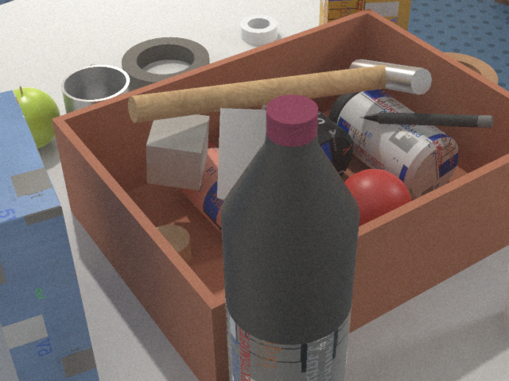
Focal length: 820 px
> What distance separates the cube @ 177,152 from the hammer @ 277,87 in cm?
The cube @ 177,152 and the hammer @ 277,87 sit about 12.0 cm from each other.
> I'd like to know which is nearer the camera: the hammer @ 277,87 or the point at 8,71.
Of the hammer @ 277,87 and the point at 8,71, nearest the camera position is the hammer @ 277,87.
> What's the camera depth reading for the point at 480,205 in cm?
The range from the camera to the point at 480,205 is 75.2 cm.
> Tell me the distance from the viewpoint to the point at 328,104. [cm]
The point at 328,104 has a depth from the camera of 100.6 cm.
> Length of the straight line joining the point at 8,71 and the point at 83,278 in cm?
The real-world distance between the point at 8,71 and the point at 83,278 is approximately 41.8 cm.
